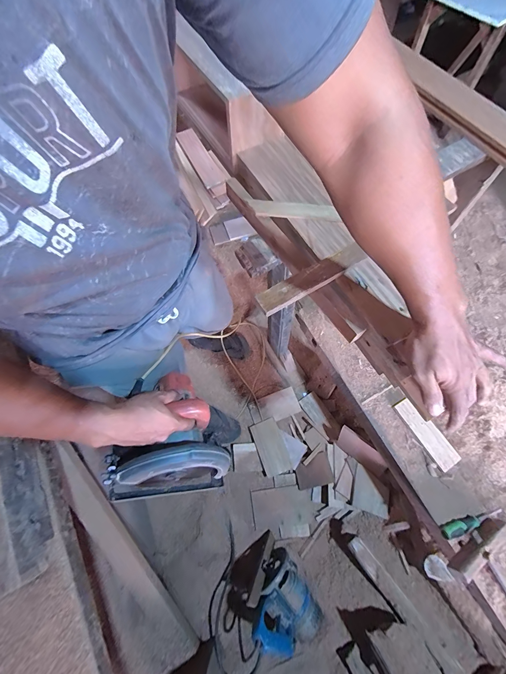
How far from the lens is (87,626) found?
1.413 feet

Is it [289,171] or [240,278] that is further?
[240,278]

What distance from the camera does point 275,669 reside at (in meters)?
0.80

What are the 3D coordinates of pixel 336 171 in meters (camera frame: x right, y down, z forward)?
(0.076, -0.152, 0.265)

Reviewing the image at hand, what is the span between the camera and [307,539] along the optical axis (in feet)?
3.31

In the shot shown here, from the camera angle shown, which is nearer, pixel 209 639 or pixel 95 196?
pixel 95 196

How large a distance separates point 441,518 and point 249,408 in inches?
28.28

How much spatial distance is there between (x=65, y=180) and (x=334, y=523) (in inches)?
47.12

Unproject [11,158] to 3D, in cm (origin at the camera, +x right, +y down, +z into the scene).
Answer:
(-13.9, -10.3, 16.6)

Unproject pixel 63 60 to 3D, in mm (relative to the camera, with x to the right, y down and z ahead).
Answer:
(-96, -140, 146)

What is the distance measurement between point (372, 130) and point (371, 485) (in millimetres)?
1086

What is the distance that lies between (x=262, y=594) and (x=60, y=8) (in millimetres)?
1117

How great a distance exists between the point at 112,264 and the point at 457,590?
1103 mm

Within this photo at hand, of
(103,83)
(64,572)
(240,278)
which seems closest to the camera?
(103,83)

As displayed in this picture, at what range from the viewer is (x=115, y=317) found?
369 millimetres

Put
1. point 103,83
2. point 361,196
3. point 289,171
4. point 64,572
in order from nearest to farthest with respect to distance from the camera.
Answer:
point 103,83 < point 361,196 < point 64,572 < point 289,171

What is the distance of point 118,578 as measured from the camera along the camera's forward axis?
2.281 feet

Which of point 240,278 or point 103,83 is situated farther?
point 240,278

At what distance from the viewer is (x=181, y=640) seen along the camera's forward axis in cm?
75.6

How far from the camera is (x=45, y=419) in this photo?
36.7 cm

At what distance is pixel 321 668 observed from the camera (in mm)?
802

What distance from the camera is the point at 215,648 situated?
80.9cm

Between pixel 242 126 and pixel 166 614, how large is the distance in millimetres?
1164
